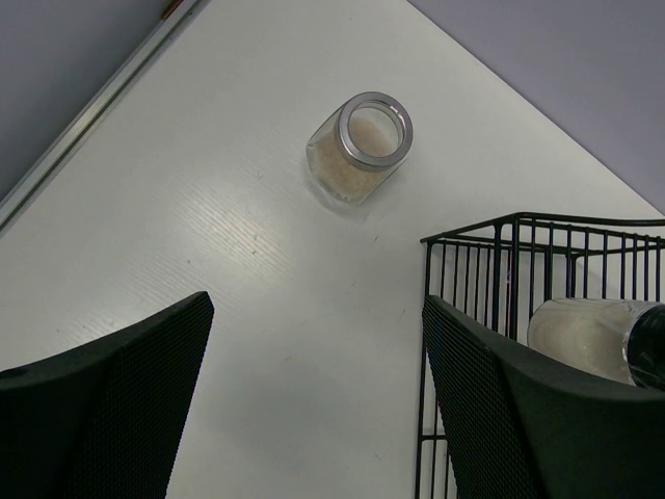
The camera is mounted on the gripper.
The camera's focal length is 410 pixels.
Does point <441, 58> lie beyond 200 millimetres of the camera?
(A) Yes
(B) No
A
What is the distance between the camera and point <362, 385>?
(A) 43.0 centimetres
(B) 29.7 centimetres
A
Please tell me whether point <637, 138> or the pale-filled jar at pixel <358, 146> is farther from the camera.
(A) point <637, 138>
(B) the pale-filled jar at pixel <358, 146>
A
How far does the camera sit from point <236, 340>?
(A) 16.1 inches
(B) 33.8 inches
A
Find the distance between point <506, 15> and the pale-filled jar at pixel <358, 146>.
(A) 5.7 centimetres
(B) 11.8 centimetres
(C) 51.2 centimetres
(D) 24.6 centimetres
D
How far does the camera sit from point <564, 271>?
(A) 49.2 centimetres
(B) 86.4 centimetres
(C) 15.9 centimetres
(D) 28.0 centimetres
A
